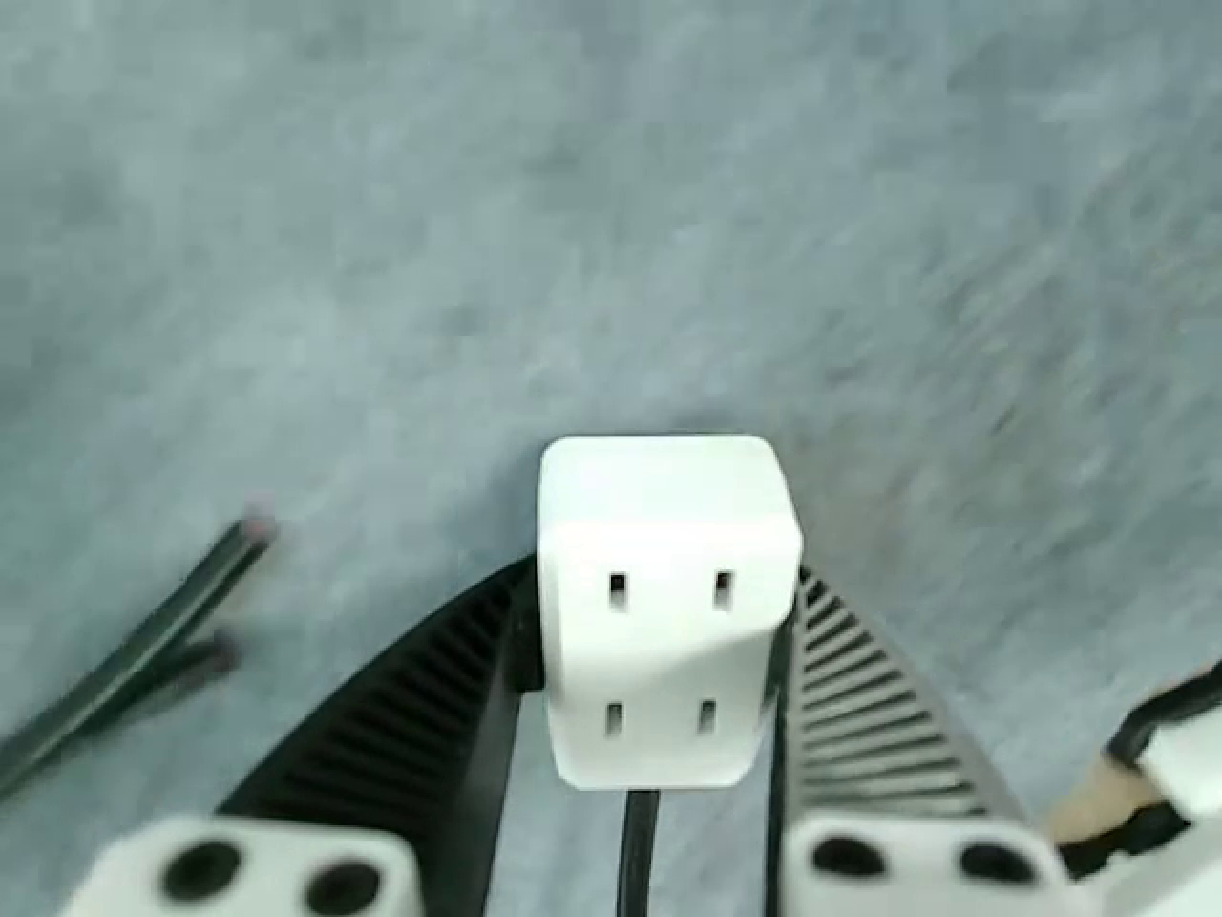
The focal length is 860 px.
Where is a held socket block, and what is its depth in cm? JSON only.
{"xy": [667, 602], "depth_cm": 10.5}
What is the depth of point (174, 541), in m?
0.11
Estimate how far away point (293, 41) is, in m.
0.08
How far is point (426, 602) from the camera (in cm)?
12.4
